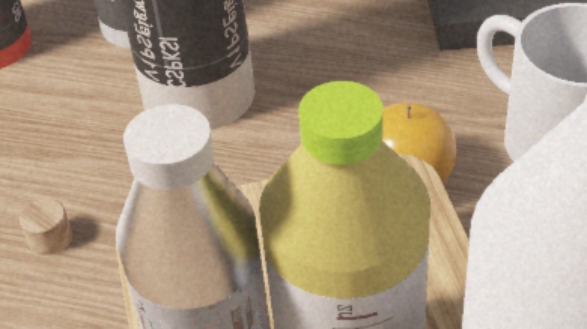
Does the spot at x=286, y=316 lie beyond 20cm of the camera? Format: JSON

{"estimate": true}

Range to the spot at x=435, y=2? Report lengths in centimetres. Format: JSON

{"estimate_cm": 75.5}

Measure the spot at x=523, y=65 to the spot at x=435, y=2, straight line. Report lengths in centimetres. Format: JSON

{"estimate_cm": 15.0}

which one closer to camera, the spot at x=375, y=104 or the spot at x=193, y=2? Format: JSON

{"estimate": "spot at x=375, y=104"}

